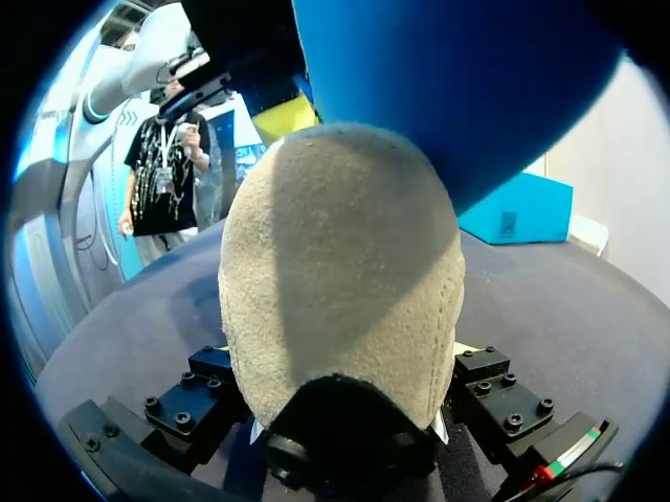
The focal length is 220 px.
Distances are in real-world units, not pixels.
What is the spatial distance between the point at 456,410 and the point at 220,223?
2.296 ft

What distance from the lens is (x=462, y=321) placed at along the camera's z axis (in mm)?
163

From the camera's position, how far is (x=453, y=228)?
0.054 metres

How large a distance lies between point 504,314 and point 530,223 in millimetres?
292

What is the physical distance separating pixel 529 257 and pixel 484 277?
14.3 cm

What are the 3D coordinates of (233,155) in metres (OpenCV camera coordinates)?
(-1.188, -1.047, 1.859)

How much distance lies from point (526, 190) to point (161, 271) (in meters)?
0.658

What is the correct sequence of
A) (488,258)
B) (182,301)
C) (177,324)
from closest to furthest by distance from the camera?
(177,324)
(182,301)
(488,258)

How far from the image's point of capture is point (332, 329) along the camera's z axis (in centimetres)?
4.7

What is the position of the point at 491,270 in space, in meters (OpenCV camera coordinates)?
(0.185, 0.017, 0.245)

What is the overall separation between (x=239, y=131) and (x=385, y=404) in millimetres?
2094

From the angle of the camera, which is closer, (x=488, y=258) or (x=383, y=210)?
(x=383, y=210)

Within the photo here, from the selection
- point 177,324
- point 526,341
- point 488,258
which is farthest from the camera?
point 488,258

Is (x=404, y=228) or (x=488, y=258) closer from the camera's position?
(x=404, y=228)

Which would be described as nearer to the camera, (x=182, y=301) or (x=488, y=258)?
(x=182, y=301)

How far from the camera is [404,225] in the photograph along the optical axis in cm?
4.9

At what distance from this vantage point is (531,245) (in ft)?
1.078

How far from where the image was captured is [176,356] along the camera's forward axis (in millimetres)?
121

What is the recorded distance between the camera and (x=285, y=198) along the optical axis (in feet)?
0.162

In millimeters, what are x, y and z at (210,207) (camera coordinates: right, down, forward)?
(-1501, -538, 1999)

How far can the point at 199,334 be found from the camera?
14.9 centimetres

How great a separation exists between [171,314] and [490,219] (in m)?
0.482

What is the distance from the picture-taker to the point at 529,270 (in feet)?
0.771
